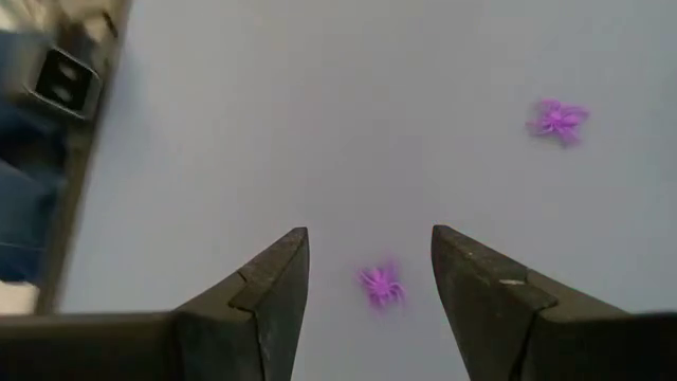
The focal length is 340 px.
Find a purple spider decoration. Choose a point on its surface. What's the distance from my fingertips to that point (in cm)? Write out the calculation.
Where the fingertips would meet: at (370, 248), depth ≈ 10.9 cm
Purple spider decoration: at (561, 118), depth ≈ 19.8 cm
Forward = object depth - fingertip depth = 19.8 - 10.9 = 8.9 cm
Right of the fingertips ≈ 11.9 cm
Down from the fingertips ≈ -6.0 cm
Total distance = √(forward² + right² + down²) = √(8.9² + 11.9² + (-6.0)²) = 16.0 cm
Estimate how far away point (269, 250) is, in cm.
8.7
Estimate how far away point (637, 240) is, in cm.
17.4
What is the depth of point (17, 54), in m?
0.240
